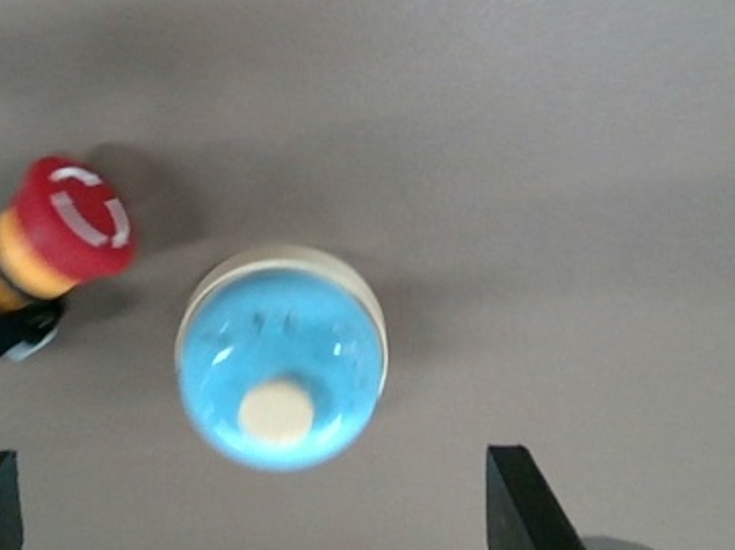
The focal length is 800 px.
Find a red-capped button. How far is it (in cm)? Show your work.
Location: (68, 210)
Edges: (27, 172), (122, 268)
Size in the image = √((122 − 27)² + (268 − 172)²) = 135 px
Real size ≈ 3.7 cm
Depth = focal length × real size / size in the image = 800 × 3.7 / 135 = 21.9 cm
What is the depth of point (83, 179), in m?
0.230
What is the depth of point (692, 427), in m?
0.253
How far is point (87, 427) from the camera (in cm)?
26.2
